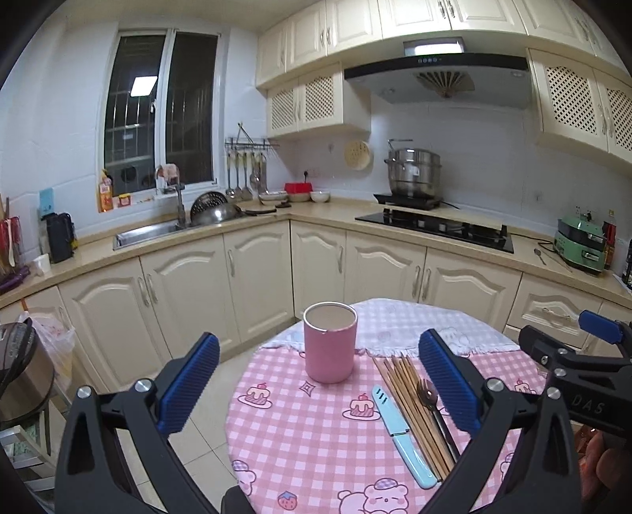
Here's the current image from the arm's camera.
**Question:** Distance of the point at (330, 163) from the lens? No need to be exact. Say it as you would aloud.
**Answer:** One hundred seventy-eight centimetres.

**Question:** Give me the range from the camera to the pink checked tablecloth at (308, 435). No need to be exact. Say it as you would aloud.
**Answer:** Twenty-seven centimetres.

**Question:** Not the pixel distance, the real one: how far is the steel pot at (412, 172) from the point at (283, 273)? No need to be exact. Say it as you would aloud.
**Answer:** Ninety-four centimetres.

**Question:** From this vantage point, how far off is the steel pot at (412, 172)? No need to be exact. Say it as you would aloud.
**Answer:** One hundred four centimetres.

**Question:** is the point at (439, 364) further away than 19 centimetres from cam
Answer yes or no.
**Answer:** No.

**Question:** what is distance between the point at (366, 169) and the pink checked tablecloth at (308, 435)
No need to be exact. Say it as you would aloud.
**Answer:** One hundred sixty-three centimetres.

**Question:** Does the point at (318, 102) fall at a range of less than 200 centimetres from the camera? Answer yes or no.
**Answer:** Yes.

